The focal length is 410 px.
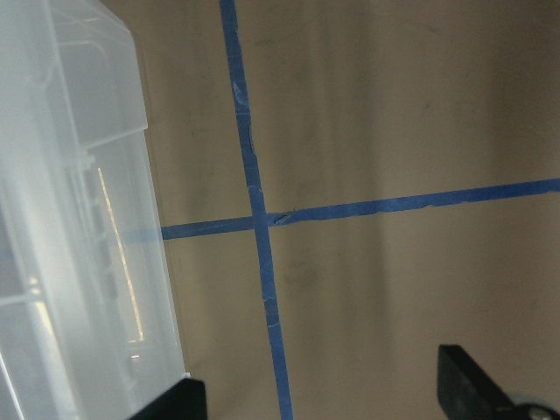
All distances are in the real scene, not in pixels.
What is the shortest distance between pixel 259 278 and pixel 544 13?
0.861 ft

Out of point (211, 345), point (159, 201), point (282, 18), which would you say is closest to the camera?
point (282, 18)

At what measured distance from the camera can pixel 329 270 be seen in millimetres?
304

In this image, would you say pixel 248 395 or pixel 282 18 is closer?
pixel 282 18

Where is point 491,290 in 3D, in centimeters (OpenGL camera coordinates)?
(16.0, -6.1, -31.0)

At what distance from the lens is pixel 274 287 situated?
1.008ft

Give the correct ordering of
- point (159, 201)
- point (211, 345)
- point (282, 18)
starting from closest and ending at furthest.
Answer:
1. point (282, 18)
2. point (159, 201)
3. point (211, 345)

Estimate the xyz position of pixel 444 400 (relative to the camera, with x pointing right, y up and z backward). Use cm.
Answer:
(5.6, -6.6, -14.0)

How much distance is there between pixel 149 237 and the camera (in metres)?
0.29

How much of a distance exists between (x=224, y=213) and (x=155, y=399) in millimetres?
186

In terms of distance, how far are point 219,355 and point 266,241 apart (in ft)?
0.33

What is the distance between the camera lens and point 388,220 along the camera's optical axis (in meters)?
0.29

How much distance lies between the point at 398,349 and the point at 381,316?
0.03 metres

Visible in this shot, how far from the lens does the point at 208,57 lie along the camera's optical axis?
0.872ft

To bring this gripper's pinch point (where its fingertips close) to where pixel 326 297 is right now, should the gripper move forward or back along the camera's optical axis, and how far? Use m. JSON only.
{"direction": "forward", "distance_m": 0.150}

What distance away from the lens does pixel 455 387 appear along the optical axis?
0.13 meters

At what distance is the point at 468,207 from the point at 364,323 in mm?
116

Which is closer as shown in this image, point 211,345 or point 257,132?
point 257,132

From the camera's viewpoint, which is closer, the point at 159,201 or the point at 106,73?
the point at 106,73

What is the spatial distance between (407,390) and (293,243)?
0.16 metres

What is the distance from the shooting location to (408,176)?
287 mm

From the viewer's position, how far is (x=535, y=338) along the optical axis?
1.052 feet

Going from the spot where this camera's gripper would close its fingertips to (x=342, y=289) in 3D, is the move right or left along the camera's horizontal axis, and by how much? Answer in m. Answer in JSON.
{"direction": "right", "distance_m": 0.034}

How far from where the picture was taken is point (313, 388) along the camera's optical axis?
13.00 inches

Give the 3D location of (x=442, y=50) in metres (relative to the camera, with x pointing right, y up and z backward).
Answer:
(0.105, 0.105, -0.266)

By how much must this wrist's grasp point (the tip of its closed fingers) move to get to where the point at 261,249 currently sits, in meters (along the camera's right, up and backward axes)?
(-0.027, 0.028, -0.139)

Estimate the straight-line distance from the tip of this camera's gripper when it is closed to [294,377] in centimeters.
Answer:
18.4
